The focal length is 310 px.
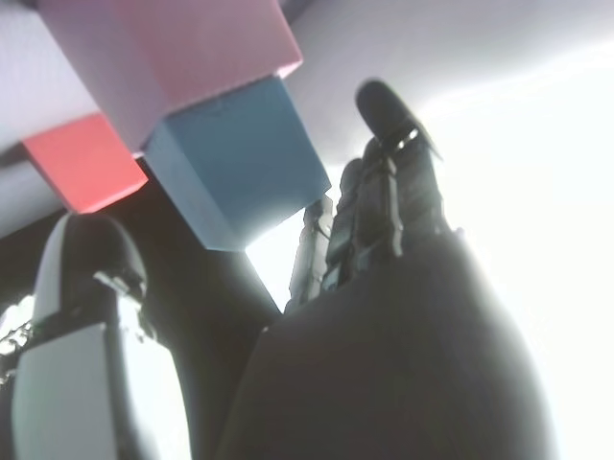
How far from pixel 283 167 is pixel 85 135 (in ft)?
0.741

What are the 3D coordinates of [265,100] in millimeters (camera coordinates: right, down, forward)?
(-27, -62, 135)

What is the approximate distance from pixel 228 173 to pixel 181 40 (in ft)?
0.154

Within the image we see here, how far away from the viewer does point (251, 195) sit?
130 mm

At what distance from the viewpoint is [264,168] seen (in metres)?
0.134

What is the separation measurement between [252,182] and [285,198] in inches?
0.64

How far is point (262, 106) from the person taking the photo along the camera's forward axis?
13.4 cm

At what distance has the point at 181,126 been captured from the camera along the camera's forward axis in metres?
0.114

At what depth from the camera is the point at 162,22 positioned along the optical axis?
0.104m

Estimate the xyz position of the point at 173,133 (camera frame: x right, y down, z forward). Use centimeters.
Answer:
(-5.5, -4.0, 11.2)

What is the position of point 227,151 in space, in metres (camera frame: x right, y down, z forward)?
(-0.039, -0.037, 0.124)

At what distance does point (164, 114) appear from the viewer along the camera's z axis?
4.26 inches

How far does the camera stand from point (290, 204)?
141mm

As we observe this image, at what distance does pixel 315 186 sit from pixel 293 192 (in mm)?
13

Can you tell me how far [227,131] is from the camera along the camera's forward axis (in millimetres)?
124

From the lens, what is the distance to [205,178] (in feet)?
0.390
